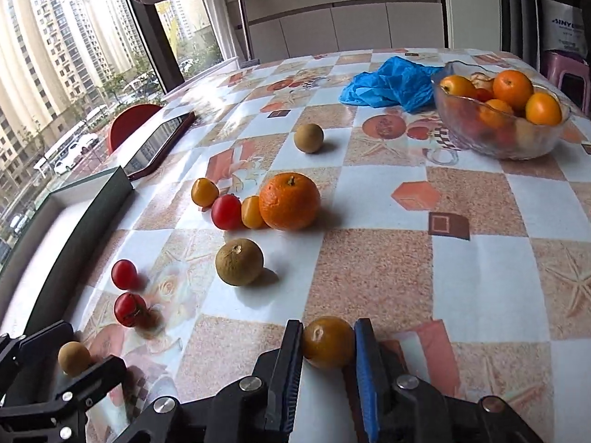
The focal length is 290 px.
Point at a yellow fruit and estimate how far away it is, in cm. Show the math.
Position in the image: (239, 261)
Edges: (239, 238), (239, 285)
Span in the image = 285 - 238 = 47 px
Actual span: about 2.6 cm
Depth = focal length * actual span / span in the image = 290 * 2.6 / 47 = 16.0 cm
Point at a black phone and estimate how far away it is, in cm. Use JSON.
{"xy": [164, 137], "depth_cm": 34.0}
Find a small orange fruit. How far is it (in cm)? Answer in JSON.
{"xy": [511, 87], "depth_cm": 17.1}
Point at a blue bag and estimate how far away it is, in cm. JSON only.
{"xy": [402, 83], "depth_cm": 24.8}
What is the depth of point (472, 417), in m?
0.063
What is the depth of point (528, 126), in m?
0.149
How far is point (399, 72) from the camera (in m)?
0.258
